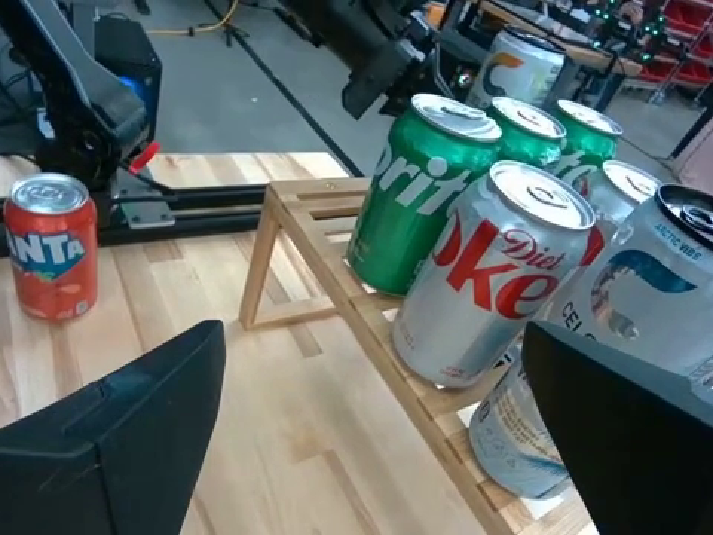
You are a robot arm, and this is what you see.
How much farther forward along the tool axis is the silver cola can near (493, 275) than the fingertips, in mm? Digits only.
113

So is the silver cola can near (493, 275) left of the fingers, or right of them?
right

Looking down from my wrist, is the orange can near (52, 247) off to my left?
Yes.

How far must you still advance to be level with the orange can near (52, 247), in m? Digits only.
0.258

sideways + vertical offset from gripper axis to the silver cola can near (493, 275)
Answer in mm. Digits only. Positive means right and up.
60, -29

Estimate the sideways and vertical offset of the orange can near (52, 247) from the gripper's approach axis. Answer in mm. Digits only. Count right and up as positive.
-236, -65

